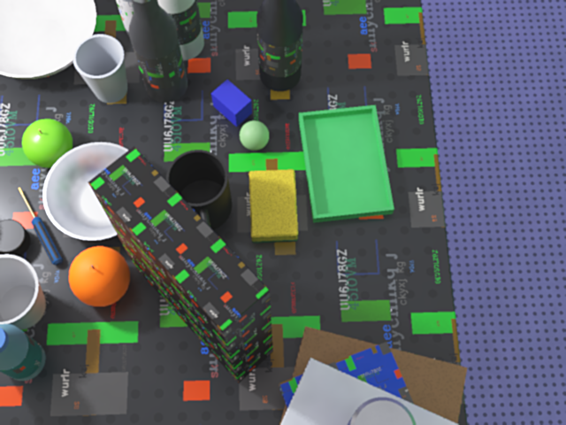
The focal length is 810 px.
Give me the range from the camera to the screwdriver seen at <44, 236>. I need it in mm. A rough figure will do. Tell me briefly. Estimated at 1062 mm.
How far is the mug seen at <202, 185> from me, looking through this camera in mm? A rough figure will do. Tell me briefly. 1099 mm from the camera.
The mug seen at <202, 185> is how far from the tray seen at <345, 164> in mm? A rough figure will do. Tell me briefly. They're about 196 mm apart.
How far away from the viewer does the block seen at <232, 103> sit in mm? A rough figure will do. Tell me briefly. Maybe 1108 mm.
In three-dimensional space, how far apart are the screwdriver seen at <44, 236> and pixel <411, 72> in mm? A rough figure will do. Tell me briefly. Close to 558 mm.
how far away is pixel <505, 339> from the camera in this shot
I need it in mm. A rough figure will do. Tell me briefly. About 1851 mm.
